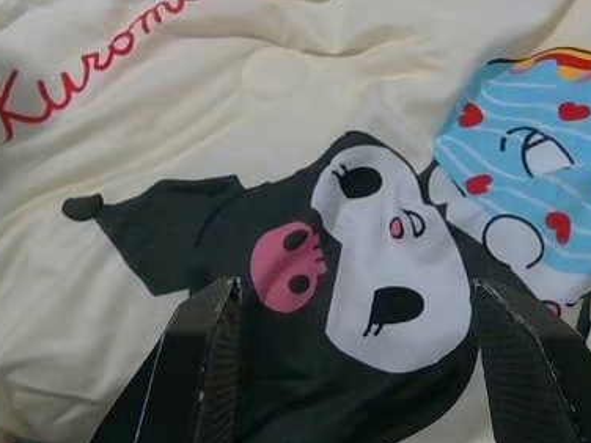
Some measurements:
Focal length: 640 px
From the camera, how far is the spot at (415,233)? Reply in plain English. Roughly 27.9 cm.
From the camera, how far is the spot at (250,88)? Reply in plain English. Roughly 33.5 cm.
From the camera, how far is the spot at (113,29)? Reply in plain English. Roughly 35.6 cm.
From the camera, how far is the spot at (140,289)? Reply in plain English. Roughly 27.6 cm.
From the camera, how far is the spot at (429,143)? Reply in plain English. Roughly 30.4 cm.
